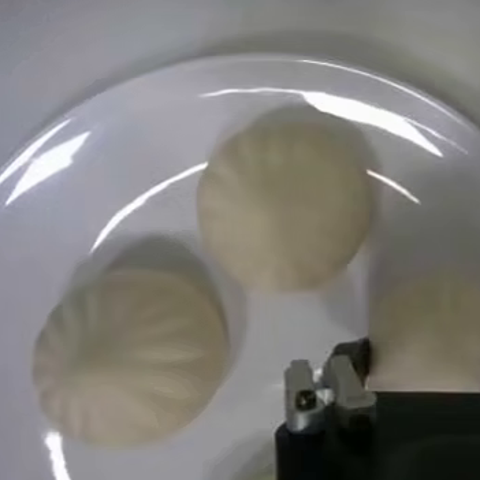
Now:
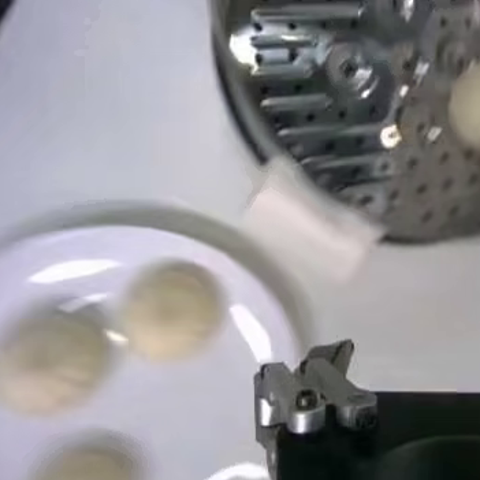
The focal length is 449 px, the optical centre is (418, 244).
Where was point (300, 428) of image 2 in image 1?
on the gripper
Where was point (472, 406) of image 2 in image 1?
on the gripper
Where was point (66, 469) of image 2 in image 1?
out of view
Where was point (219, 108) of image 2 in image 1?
out of view
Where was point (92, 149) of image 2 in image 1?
out of view
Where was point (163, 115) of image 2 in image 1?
out of view
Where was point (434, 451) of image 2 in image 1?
on the gripper
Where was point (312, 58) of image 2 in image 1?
out of view
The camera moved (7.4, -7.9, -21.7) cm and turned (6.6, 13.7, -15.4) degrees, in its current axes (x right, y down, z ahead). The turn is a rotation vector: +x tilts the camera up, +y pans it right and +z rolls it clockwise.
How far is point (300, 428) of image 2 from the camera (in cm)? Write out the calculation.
Same point in image 1: it moves with the camera, so can't triangulate
Depth by eye ≈ 13.9 cm
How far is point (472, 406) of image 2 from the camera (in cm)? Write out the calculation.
Same point in image 1: it moves with the camera, so can't triangulate
Depth by eye ≈ 15.7 cm
